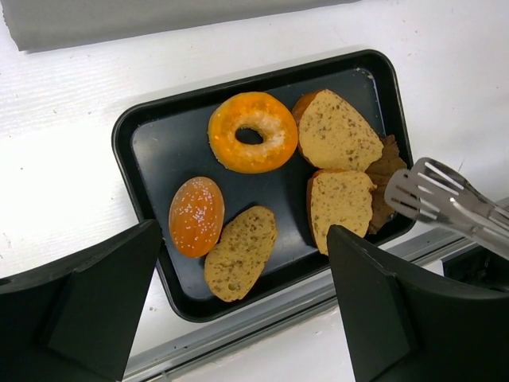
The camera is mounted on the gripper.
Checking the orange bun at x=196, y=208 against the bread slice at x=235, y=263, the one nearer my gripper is the orange bun.
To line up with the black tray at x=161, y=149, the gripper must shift left.
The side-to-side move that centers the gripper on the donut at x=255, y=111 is 6 millimetres to the right.
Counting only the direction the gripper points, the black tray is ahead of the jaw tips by 163 millimetres.
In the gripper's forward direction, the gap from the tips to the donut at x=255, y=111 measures 185 millimetres.
